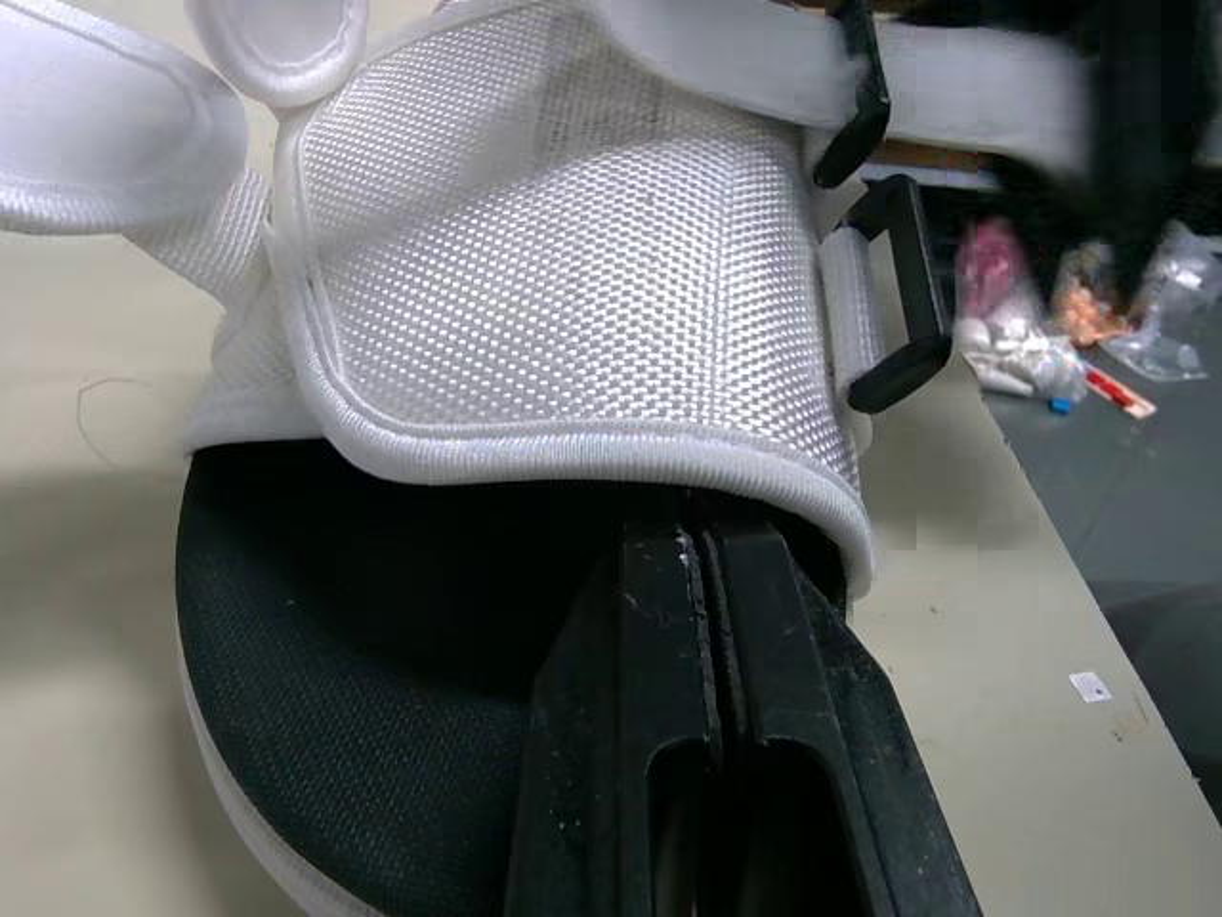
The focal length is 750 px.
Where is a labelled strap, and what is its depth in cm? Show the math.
Location: (287, 52)
Edges: (209, 54), (361, 54)
Apparent span = 361 - 209 = 152 px
True span: about 2.2 cm
Depth = focal length * true span / apparent span = 750 * 2.2 / 152 = 10.9 cm
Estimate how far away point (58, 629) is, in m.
0.118
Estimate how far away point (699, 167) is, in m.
0.098
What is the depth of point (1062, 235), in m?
0.119
